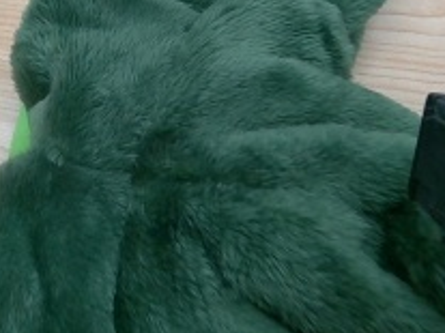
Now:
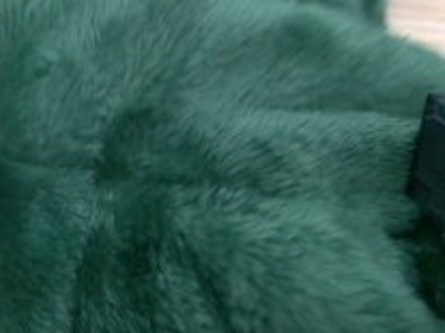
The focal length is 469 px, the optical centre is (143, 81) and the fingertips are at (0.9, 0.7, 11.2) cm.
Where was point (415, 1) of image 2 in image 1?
[390, 54]
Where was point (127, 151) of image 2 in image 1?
[154, 159]
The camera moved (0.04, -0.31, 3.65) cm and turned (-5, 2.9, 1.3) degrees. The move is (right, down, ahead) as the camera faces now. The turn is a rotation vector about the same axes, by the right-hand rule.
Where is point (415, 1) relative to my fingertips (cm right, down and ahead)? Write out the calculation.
In image 1: (390, 54)
Lens distortion: small
With the camera's turn undone = (390, 54) rotated by (5, -2.9, -1.3) degrees = (361, 9)
Parallax in x = 361 - 415 = -54 px
Pixels from centre = 361 - 143 = 218 px
Depth = (focal length * move right - pixels from centre * move ahead) / parallax = (469 * 0.04 - 218 * 3.65) / (-54) = (18.76 - 795.7) / (-54) = -776.94 / (-54) = 14.4 cm
Right of the camera ~ 8.5 cm
Down from the camera ~ -2.5 cm
Offset = (right, down, depth) - fingertips = (8.5, -2.5, 14.4) - (0.9, 0.7, 11.2) = (7.6, -3.2, 3.2) cm
Would closing now pinch that exact spot? no
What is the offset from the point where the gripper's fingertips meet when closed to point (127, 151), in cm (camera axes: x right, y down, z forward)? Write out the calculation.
In image 1: (154, 159)
Lens distortion: small
With the camera's turn undone = (154, 159) rotated by (5, -2.9, -1.3) degrees = (132, 117)
Parallax in y = 117 - 151 = -34 px
Pixels from centre = 117 - 81 = 36 px
Depth = (focal length * move down - pixels from centre * move ahead) / parallax = (469 * (-0.31) - 36 * 3.65) / (-34) = (-145.39 - 131.4) / (-34) = -276.79 / (-34) = 8.1 cm
Right of the camera = (x - centre x) * depth / focal length = (127 - 143) * 8.1 / 469 = -0.3 cm
Down from the camera = (y - centre y) * depth / focal length = (151 - 81) * 8.1 / 469 = 1.2 cm
Offset = (right, down, depth) - fingertips = (-0.3, 1.2, 8.1) - (0.9, 0.7, 11.2) = (-1.2, 0.5, -3.1) cm
Would closing now pinch that exact spot? maybe
